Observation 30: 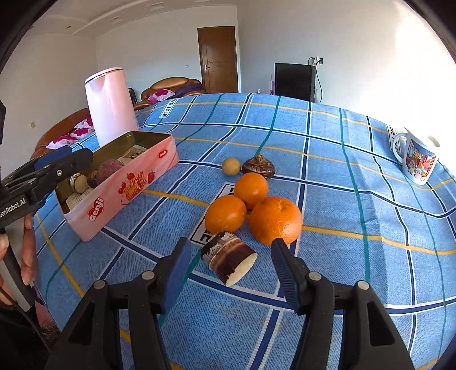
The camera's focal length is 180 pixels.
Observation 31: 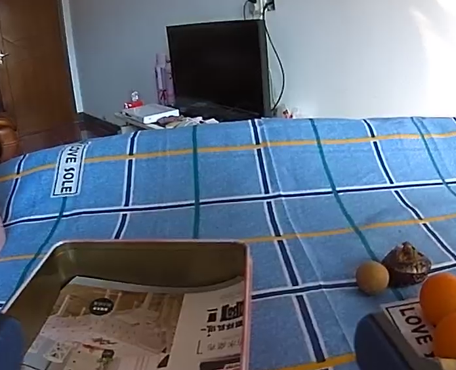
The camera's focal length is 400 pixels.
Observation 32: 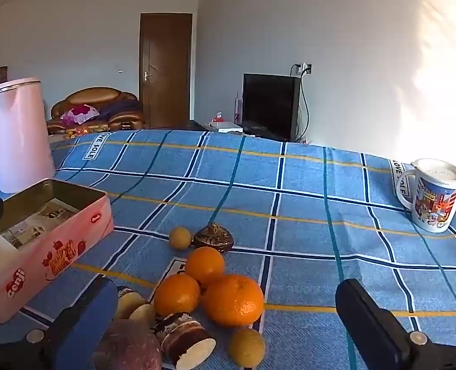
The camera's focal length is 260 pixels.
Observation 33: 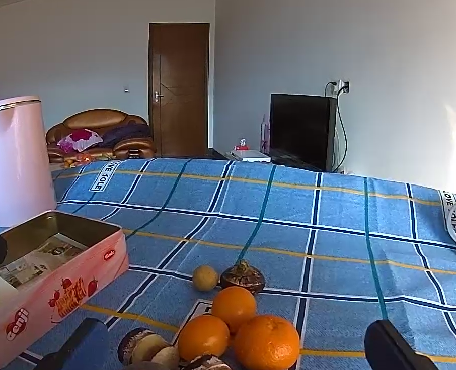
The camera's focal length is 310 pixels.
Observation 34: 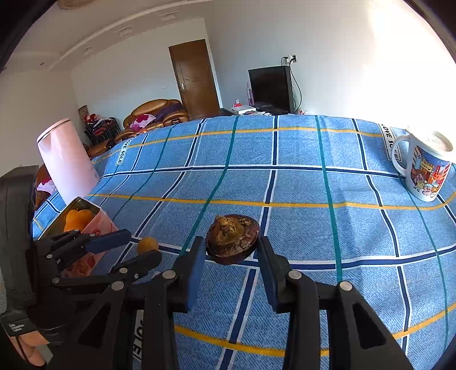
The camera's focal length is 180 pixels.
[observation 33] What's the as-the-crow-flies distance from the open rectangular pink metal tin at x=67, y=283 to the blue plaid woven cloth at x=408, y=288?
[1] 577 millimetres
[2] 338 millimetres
2
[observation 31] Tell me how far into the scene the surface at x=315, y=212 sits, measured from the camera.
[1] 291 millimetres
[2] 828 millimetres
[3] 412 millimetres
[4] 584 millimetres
3
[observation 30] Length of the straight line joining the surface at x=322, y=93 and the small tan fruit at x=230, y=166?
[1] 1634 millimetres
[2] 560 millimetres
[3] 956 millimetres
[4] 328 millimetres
1
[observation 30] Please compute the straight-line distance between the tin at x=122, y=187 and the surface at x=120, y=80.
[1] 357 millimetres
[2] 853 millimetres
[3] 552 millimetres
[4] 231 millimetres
1
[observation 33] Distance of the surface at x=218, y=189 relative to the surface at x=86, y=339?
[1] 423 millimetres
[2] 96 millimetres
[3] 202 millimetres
1
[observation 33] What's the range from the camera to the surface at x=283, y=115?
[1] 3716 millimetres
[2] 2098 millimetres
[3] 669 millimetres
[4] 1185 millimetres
2
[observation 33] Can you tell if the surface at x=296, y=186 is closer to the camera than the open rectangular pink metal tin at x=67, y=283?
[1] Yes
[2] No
2
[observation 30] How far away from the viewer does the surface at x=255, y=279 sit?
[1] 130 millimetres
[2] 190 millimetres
1
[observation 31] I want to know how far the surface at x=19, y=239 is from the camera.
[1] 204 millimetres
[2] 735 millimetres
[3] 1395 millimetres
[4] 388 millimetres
4
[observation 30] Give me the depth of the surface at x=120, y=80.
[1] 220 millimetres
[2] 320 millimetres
2
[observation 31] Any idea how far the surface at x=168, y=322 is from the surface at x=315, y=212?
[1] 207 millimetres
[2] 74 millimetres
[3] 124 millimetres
1
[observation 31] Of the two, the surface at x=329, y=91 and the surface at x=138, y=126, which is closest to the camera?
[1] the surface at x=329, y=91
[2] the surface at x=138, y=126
1
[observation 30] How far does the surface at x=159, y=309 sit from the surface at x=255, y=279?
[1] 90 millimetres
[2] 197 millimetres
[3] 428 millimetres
1
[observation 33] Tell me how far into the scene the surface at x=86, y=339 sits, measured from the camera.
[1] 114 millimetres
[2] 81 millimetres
2
